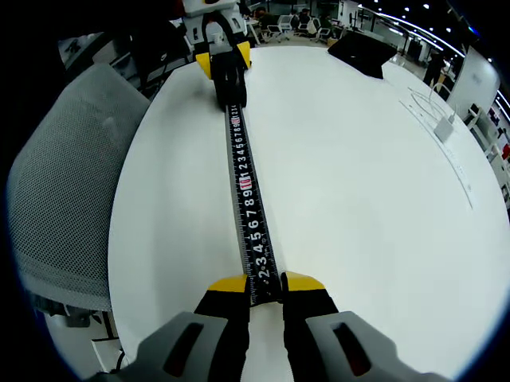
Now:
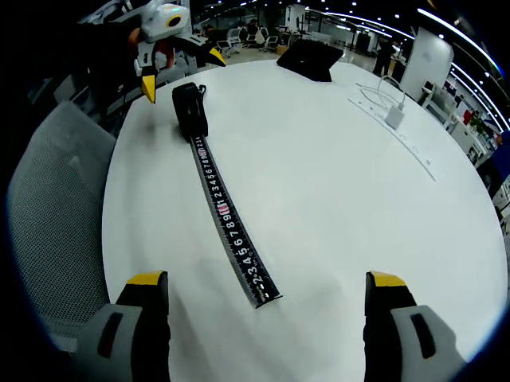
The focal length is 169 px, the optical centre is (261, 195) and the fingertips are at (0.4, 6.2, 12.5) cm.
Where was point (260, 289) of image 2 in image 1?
[264, 285]
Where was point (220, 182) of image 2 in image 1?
[248, 152]
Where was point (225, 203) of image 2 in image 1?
[249, 176]
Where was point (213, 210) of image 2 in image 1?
[233, 183]
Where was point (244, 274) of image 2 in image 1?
[249, 264]
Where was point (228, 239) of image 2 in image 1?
[242, 219]
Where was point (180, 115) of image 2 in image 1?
[217, 82]
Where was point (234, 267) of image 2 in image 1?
[241, 252]
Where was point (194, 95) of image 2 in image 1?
[235, 63]
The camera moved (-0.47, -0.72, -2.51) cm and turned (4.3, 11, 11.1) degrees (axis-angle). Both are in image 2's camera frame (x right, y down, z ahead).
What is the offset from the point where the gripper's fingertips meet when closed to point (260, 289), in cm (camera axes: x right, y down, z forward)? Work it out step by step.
Same point in image 1: (264, 285)
Lens distortion: too large to triangulate
Depth by eye ≈ 12.7 cm
Right of the camera ≈ -0.1 cm
Down from the camera ≈ 7.9 cm
Offset = (right, down, depth) - fingertips = (-0.1, 7.9, 12.7) - (0.4, 6.2, 12.5) = (-0.5, 1.7, 0.2) cm
Would the fingertips close on that exact spot? maybe
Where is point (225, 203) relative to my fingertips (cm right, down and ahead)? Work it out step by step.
Same point in image 1: (249, 176)
Lens distortion: small
Corrected for the turn = (249, 176) rotated by (-4.3, -11, -11.1) degrees = (214, 194)
Disparity in x = 214 - 225 = -11 px
Pixels from centre = 214 - 261 = -47 px
Depth = (focal length * move right - pixels from centre * move ahead) / disparity = (169 * (-0.47) - (-47) * (-2.51)) / (-11) = (-79.43 - 117.97) / (-11) = -197.4 / (-11) = 17.9 cm
Right of the camera = (x - centre x) * depth / focal length = (225 - 261) * 17.9 / 169 = -3.8 cm
Down from the camera = (y - centre y) * depth / focal length = (203 - 195) * 17.9 / 169 = 0.8 cm
Offset = (right, down, depth) - fingertips = (-3.8, 0.8, 17.9) - (0.4, 6.2, 12.5) = (-4.2, -5.4, 5.4) cm
Would the fingertips close on that exact spot? no
